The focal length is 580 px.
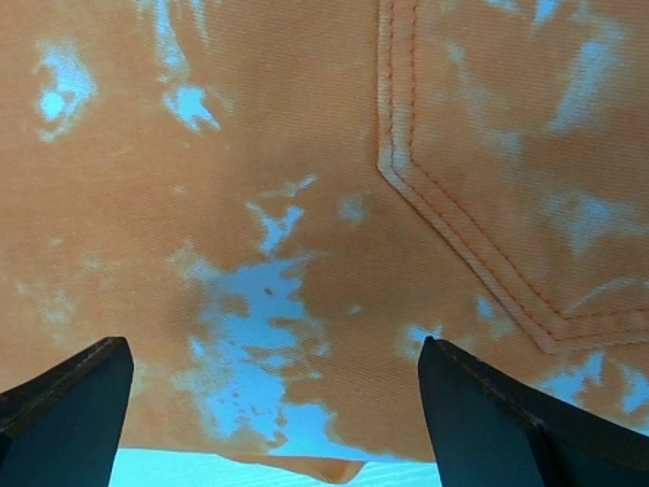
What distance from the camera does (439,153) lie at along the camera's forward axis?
16.0 centimetres

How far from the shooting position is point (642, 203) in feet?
0.518

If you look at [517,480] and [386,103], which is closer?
[517,480]

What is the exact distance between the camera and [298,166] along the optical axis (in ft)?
0.534

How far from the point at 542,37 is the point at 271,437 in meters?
0.137

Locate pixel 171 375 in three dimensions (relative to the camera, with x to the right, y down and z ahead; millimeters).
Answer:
(-50, 44, 186)

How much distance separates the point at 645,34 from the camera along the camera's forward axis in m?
0.150

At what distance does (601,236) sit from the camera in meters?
0.160

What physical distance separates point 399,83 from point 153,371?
4.63 inches

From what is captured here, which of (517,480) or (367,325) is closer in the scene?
(517,480)

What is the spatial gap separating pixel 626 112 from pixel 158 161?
0.127 metres

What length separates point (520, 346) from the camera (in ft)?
0.547

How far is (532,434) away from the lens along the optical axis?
0.084 meters

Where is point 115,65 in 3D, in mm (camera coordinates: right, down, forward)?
(-61, -52, 166)

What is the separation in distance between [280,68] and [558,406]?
0.106 m

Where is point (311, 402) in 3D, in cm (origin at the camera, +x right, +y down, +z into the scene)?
(-0.4, 5.0, 17.9)

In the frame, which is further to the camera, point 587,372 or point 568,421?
point 587,372

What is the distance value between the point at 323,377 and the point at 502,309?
5.6 centimetres

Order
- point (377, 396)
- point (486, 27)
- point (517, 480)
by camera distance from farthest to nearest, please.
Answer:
point (377, 396) > point (486, 27) > point (517, 480)

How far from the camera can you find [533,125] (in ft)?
0.515

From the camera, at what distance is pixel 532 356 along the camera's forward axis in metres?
0.167

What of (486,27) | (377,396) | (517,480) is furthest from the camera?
(377,396)
